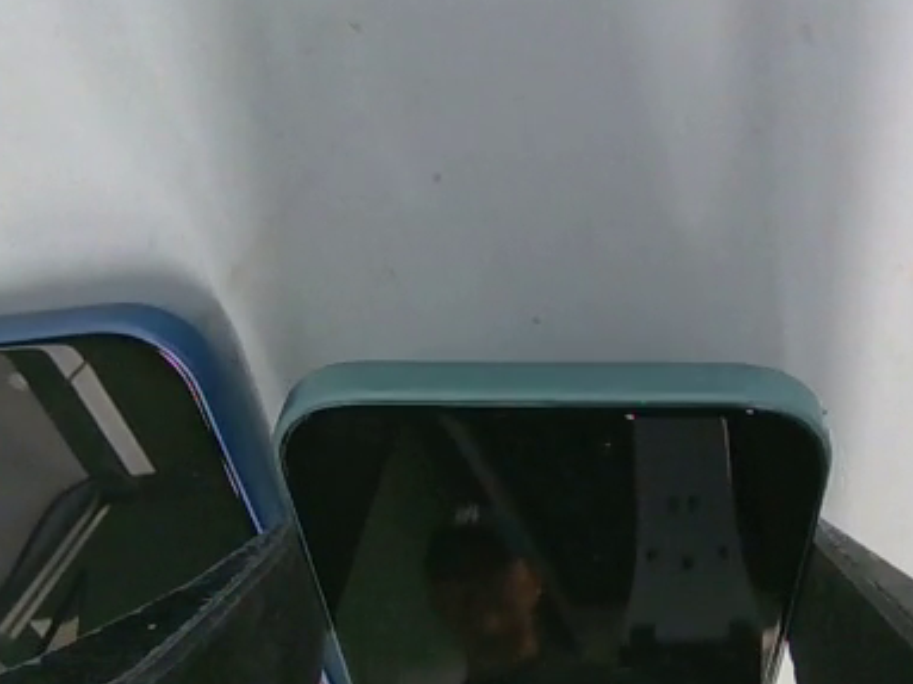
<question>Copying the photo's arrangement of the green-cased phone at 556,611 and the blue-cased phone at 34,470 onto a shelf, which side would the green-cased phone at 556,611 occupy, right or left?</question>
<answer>right</answer>
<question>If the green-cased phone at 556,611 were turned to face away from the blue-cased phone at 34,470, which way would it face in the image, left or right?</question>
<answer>right</answer>
